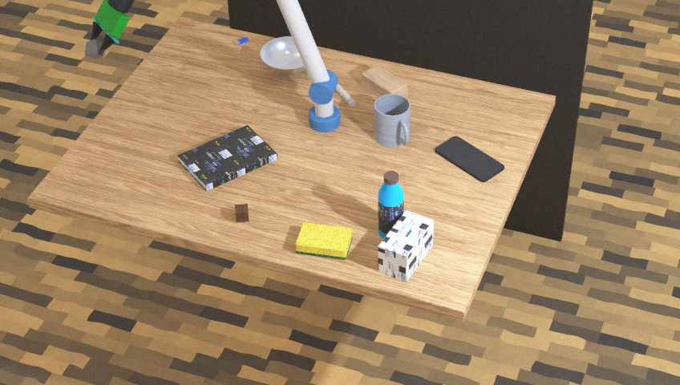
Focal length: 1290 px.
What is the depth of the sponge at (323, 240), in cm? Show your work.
True size: about 11.1 cm
Edges: (297, 237), (350, 244)
Apparent size = sqrt((350 - 297)^2 + (244 - 237)^2) = 53 px
Distance from the camera = focal length * true size / apparent size = 1290 * 11.1 / 53 = 270.2 cm
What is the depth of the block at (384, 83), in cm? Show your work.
True size: about 6.4 cm
Edges: (376, 96), (391, 74)
Apparent size = sqrt((391 - 376)^2 + (96 - 74)^2) = 27 px
Distance from the camera = focal length * true size / apparent size = 1290 * 6.4 / 27 = 305.8 cm
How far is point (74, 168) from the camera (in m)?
2.904
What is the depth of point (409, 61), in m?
3.549
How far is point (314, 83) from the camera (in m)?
2.907
